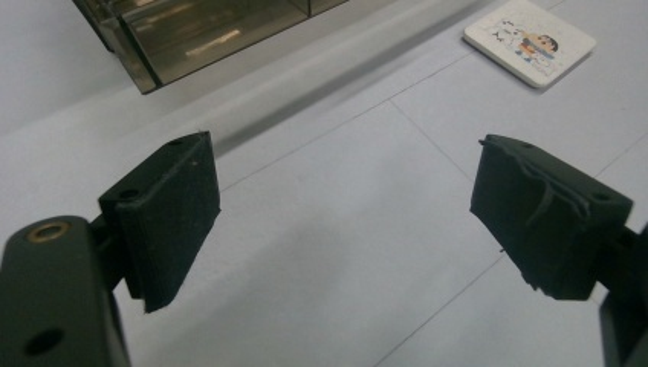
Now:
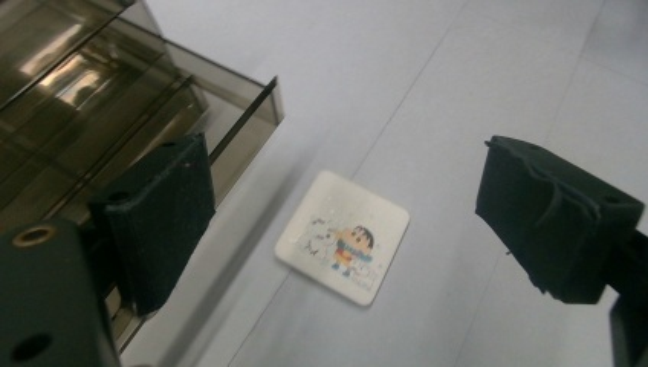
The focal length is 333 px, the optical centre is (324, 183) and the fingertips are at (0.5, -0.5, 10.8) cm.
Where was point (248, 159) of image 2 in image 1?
out of view
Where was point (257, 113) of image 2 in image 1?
out of view
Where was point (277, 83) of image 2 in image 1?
out of view
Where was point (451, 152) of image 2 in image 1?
out of view
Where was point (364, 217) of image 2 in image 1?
[552, 31]
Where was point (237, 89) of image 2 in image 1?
out of view
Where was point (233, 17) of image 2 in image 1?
out of view
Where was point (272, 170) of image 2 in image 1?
out of view
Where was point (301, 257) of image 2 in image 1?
[488, 39]
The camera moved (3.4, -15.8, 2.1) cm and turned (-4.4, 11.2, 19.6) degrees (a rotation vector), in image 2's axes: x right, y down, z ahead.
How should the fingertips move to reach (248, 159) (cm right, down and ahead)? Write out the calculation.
Match in image 1: out of view, so can't triangulate
Depth ~ 15.9 cm
Right of the camera = (x - centre x) * depth / focal length = (248 - 324) * 15.9 / 333 = -3.6 cm
Down from the camera = (y - centre y) * depth / focal length = (159 - 183) * 15.9 / 333 = -1.1 cm
Offset = (right, down, depth) - fingertips = (-3.6, -1.1, 15.9) - (0.5, -0.5, 10.8) = (-4.1, -0.6, 5.1) cm
Between the fingers? no
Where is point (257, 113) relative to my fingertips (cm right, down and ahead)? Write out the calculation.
Match in image 1: out of view, so can't triangulate
Depth ~ 14.0 cm
Right of the camera = (x - centre x) * depth / focal length = (257 - 324) * 14.0 / 333 = -2.8 cm
Down from the camera = (y - centre y) * depth / focal length = (113 - 183) * 14.0 / 333 = -2.9 cm
Offset = (right, down, depth) - fingertips = (-2.8, -2.9, 14.0) - (0.5, -0.5, 10.8) = (-3.3, -2.4, 3.2) cm
Between the fingers? no
